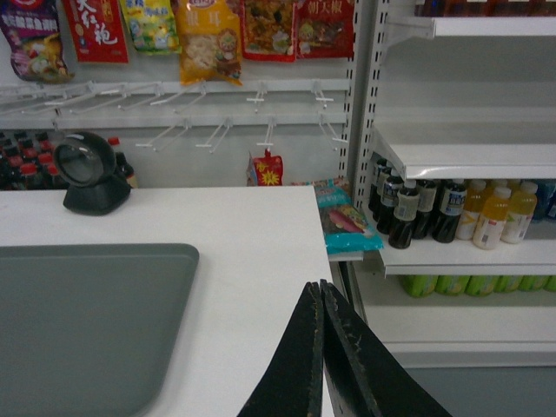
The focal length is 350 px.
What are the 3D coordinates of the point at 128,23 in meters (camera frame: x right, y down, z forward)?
(-0.386, -0.477, 0.865)

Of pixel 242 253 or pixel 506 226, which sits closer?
pixel 242 253

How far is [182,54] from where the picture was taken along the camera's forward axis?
2.988ft

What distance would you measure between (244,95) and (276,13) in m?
0.226

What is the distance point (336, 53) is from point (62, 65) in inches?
27.81

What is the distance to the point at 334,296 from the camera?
91 mm

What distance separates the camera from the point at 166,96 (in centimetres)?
99.2

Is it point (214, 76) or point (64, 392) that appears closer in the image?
point (64, 392)

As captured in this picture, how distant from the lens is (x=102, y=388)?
1.059 ft

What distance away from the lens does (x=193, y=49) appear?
89.5 centimetres

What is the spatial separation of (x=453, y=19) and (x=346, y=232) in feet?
1.660

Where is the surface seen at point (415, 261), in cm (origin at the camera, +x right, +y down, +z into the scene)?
(35.6, 12.7, 93.5)

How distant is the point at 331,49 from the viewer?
2.963ft

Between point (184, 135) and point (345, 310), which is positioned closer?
point (345, 310)

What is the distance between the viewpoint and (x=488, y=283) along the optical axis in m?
1.103

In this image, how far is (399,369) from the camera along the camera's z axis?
6.8 cm

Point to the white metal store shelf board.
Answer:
[469,160]

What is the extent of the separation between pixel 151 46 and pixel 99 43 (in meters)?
0.131
